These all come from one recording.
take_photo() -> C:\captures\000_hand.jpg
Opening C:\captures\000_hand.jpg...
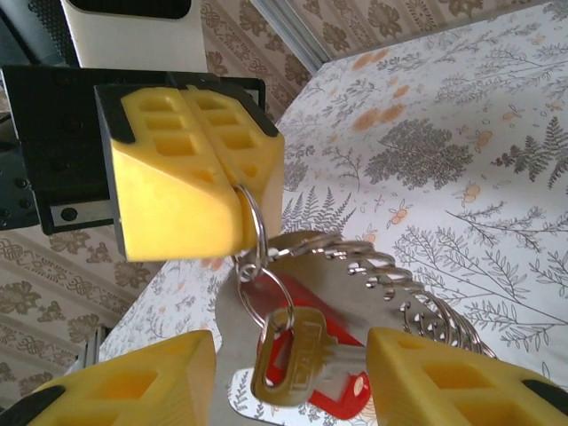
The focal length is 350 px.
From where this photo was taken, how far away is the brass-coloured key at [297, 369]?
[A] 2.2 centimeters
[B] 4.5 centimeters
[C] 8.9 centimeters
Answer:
[C]
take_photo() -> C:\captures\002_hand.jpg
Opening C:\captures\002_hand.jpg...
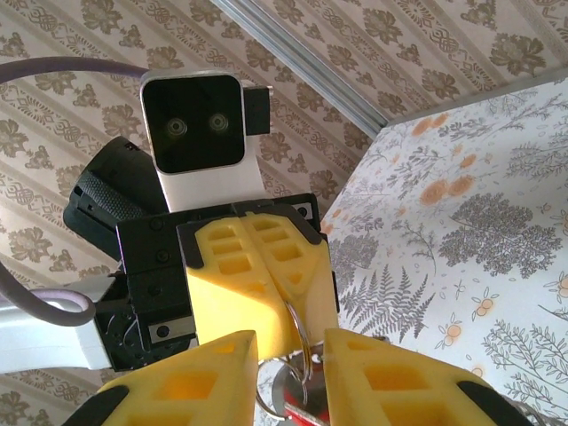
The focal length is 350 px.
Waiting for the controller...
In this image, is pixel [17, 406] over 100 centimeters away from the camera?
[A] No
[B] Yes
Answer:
[A]
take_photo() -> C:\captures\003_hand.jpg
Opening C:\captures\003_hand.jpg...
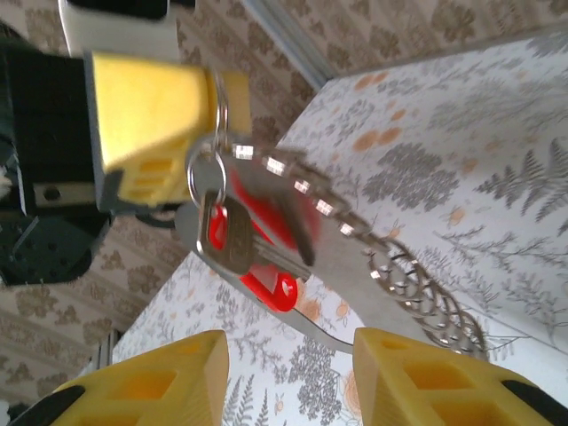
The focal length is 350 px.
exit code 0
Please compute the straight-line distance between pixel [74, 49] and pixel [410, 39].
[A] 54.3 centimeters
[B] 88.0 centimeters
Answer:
[A]
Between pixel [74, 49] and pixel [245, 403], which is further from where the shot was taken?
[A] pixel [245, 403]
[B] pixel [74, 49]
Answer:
[A]
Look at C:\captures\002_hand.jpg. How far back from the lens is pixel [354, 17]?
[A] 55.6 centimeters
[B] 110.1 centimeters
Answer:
[A]
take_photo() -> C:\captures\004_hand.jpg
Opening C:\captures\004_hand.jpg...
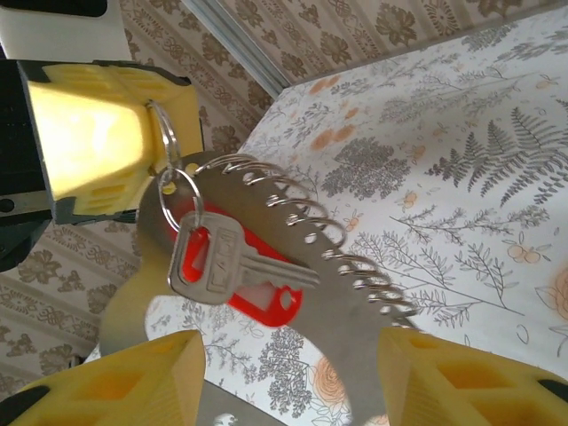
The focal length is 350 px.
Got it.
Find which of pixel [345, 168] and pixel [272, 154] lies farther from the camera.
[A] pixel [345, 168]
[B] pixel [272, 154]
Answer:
[B]
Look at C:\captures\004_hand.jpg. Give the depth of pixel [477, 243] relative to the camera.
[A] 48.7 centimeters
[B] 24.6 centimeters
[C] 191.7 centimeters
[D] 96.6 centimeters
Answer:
[B]
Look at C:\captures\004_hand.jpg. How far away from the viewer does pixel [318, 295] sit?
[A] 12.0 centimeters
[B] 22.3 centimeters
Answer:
[A]
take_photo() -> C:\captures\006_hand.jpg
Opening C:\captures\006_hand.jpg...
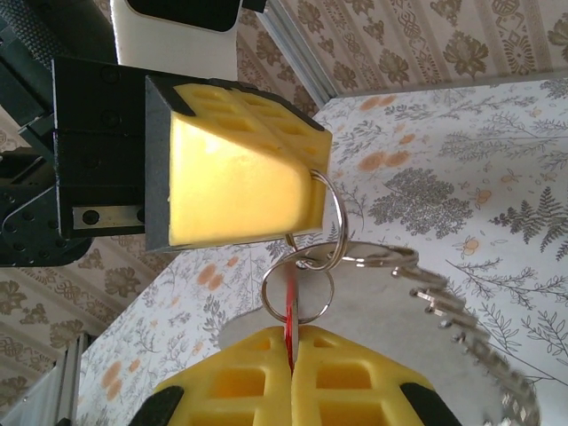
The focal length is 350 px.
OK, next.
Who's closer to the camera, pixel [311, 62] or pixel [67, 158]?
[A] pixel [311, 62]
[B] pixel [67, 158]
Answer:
[B]
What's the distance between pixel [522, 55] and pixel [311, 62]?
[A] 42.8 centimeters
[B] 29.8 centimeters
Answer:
[A]
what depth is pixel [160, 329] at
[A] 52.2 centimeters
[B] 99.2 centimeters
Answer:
[A]
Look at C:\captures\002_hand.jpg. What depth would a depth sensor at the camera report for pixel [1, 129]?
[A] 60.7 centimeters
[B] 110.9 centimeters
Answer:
[A]
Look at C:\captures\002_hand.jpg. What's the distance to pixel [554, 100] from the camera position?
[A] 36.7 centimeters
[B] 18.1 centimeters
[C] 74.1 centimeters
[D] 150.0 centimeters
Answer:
[A]
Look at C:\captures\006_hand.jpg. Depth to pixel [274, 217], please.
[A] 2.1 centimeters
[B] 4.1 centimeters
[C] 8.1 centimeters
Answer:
[C]
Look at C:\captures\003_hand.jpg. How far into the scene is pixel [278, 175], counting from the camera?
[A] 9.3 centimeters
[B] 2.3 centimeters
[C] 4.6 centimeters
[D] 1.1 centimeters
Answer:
[A]
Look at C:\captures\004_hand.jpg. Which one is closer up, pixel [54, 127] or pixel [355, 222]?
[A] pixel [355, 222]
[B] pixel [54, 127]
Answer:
[B]
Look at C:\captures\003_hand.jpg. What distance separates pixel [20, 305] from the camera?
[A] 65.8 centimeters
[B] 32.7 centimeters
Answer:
[A]
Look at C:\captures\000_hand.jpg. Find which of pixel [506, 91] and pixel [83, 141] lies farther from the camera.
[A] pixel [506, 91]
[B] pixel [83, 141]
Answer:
[A]
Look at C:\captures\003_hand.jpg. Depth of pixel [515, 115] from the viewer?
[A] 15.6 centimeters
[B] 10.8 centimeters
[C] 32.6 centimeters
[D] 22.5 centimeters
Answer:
[C]
